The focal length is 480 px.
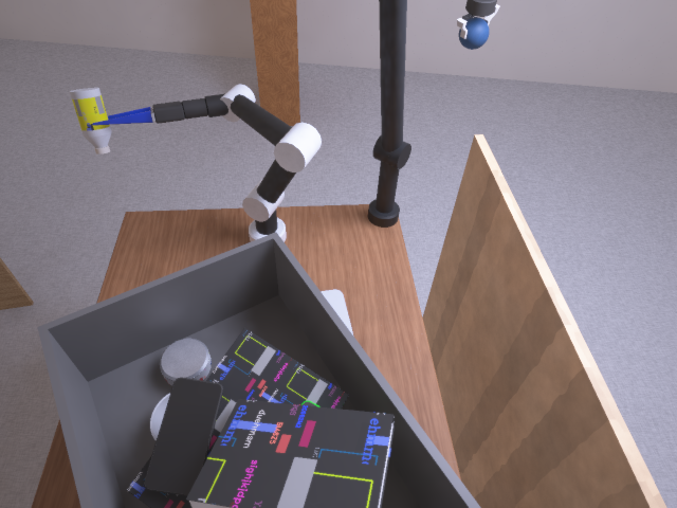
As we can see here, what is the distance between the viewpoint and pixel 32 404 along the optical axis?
57.91 inches

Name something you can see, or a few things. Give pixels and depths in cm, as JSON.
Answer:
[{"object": "ball", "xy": [475, 33], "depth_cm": 104.4}, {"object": "phone", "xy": [184, 436], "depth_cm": 66.1}, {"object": "bottle", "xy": [91, 114], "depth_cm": 101.8}, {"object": "can", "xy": [185, 360], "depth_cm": 83.1}]

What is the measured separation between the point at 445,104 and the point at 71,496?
2.576 metres

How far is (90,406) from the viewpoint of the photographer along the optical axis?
771mm

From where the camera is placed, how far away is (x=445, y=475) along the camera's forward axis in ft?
1.935

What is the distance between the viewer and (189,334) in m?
0.905

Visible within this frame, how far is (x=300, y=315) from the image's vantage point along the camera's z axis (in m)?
0.892

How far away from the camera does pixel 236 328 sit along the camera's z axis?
0.919m

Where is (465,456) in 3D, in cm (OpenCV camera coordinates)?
(32.3, 51.3, 120.5)

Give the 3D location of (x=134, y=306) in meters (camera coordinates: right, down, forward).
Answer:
(-0.333, 0.086, 0.778)

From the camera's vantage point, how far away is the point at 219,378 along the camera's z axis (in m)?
0.710

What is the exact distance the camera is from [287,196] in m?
2.159

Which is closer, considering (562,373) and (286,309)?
(562,373)

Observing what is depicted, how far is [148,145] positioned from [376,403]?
209.6 centimetres

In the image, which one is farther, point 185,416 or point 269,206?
point 269,206

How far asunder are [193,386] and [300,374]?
158mm

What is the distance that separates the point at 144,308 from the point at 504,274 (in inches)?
26.23

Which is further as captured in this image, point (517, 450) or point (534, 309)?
point (517, 450)
